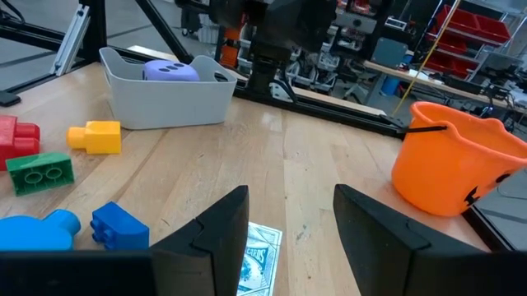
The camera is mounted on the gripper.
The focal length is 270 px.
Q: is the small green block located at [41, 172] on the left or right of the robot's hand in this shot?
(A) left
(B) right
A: (A) left
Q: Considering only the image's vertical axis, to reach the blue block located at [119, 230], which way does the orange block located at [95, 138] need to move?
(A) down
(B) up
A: (A) down
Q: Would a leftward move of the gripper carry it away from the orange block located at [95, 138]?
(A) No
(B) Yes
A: (A) No
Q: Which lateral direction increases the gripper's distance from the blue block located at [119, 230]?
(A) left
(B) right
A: (B) right
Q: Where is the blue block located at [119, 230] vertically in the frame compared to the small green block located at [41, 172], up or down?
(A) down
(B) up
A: (A) down
